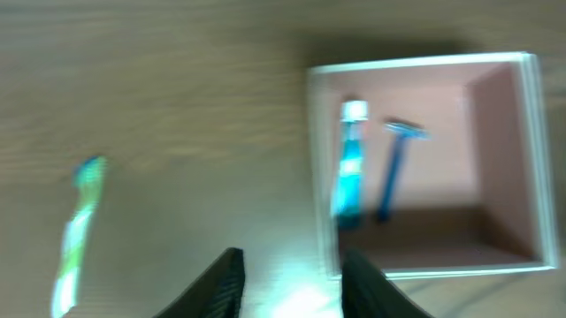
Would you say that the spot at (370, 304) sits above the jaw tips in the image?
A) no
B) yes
A
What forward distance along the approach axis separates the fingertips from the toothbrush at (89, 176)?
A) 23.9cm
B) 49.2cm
A
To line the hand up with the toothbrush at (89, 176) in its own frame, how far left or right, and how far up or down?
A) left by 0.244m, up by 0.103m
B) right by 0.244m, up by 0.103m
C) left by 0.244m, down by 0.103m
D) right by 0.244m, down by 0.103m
C
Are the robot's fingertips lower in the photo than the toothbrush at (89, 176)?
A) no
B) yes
B
